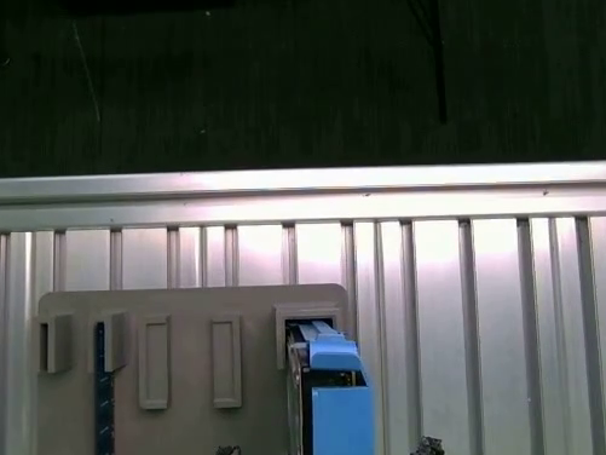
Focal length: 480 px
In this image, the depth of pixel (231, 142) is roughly 1.060 m.
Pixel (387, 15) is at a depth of 1.105 m.
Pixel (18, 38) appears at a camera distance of 1.067 m.
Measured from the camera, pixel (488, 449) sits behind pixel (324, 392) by 0.157 m.
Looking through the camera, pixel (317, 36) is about 1.092 m away.
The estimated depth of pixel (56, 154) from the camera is 1.047 m.
